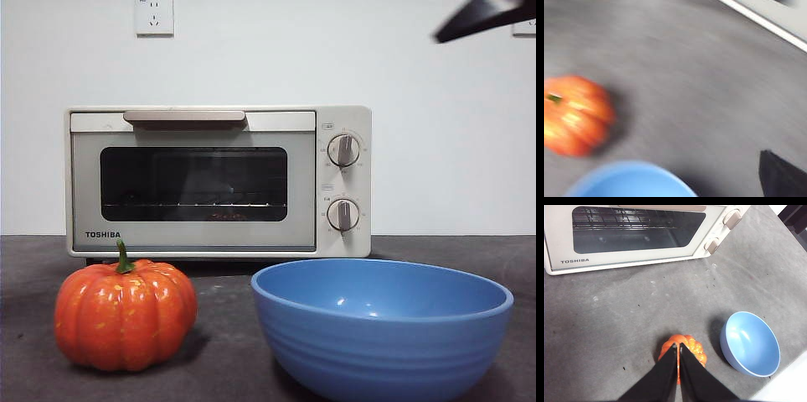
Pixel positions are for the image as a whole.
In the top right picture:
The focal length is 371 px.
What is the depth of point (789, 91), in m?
0.36
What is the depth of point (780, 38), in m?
0.40
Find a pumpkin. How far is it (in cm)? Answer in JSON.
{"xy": [570, 114], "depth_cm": 36.4}
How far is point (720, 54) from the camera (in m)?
0.41
